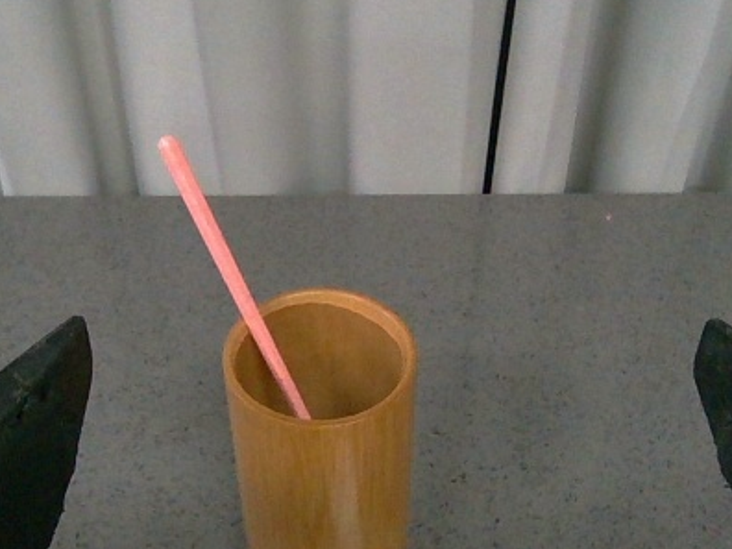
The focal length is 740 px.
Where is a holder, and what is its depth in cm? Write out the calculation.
Pixel: (320, 450)
Edges: (235, 448), (413, 448)
Span in the image = 413 - 235 = 178 px
Actual span ~ 7.5 cm
Distance from the camera = focal length * actual span / span in the image = 740 * 7.5 / 178 = 31.2 cm
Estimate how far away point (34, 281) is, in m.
0.569
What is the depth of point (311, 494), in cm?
29.7
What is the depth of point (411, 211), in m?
0.648
